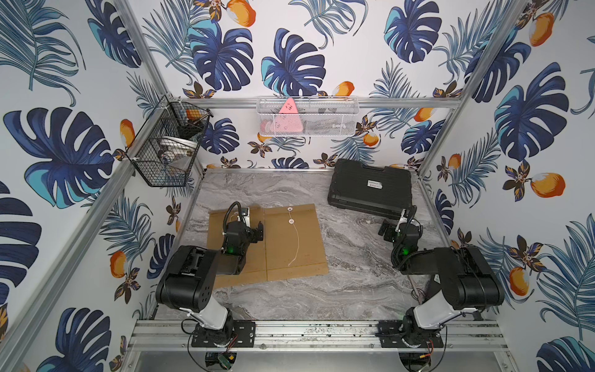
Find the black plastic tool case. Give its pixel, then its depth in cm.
(388, 191), 107.2 cm
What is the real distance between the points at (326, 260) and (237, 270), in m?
0.374
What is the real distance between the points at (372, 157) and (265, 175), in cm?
57.6
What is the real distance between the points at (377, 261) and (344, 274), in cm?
15.0
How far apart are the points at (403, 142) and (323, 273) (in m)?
0.751
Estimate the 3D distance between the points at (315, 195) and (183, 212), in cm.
64.9
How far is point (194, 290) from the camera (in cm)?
45.9
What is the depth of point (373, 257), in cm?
93.8
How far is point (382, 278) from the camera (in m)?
0.884
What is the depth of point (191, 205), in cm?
115.9
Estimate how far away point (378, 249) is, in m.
0.959
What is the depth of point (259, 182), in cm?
119.8
